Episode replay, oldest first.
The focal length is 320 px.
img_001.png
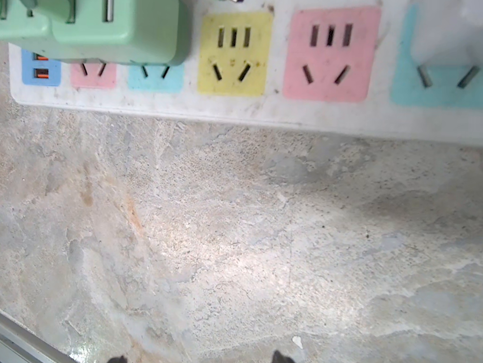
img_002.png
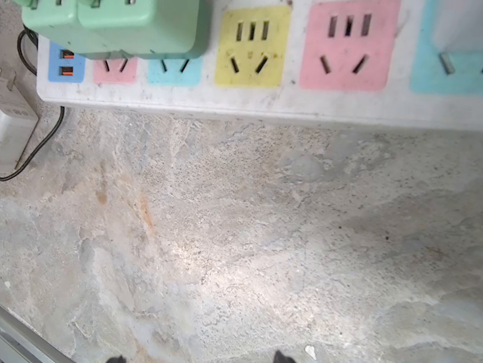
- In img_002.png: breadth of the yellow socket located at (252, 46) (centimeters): 3.3
